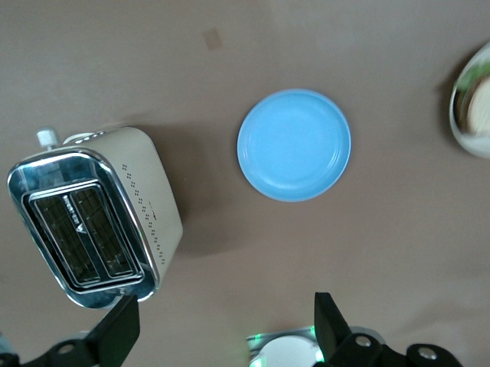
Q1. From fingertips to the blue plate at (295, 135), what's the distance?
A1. 40.7 cm.

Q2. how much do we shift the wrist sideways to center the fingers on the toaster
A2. 20.5 cm to the left.

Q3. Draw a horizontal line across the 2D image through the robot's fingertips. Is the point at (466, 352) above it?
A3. No.

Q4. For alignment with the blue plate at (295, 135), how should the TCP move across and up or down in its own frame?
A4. 9.5 cm to the right, then 12.1 cm up.

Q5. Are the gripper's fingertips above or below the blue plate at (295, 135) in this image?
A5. Below.

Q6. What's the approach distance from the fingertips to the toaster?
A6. 24.8 cm.

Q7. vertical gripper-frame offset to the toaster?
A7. 2.7 cm up.

